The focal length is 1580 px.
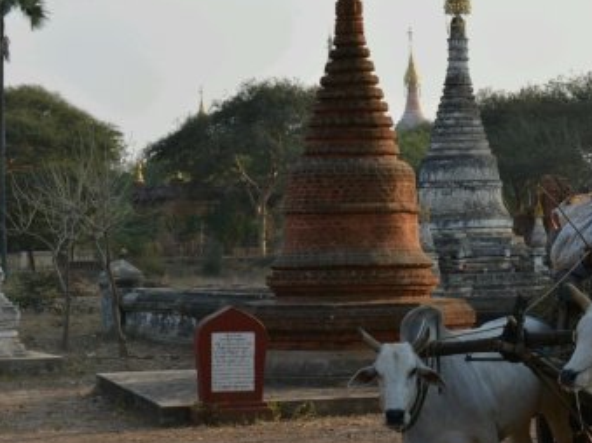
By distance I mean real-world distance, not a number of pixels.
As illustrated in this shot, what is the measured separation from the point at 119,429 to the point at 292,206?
407cm

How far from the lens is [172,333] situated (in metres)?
29.4

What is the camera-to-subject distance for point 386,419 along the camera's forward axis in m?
8.31

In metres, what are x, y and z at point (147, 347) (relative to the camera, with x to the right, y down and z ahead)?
(-2.70, 2.31, 28.99)

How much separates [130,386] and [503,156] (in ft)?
134

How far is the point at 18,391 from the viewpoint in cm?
2132

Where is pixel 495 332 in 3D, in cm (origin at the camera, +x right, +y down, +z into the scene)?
(117, 65, 928)

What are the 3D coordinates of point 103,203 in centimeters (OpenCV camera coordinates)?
(-406, -39, 3371)

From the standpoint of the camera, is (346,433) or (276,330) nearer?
(346,433)

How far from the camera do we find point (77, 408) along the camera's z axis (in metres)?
17.9

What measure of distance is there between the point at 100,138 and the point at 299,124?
6.98 meters

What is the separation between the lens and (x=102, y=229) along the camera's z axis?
3089cm

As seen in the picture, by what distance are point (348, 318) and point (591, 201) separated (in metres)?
7.42

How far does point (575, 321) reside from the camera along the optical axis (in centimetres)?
889

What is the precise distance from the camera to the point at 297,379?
17.2 m

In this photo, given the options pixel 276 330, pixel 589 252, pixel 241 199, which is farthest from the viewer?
pixel 241 199

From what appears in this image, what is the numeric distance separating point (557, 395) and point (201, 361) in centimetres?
680

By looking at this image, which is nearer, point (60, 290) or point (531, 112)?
point (60, 290)

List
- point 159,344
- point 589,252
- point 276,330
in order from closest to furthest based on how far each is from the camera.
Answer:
point 589,252 → point 276,330 → point 159,344

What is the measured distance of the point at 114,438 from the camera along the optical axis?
1471cm

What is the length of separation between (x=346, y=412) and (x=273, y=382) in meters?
1.66

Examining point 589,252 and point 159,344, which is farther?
point 159,344

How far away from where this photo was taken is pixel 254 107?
2216 inches
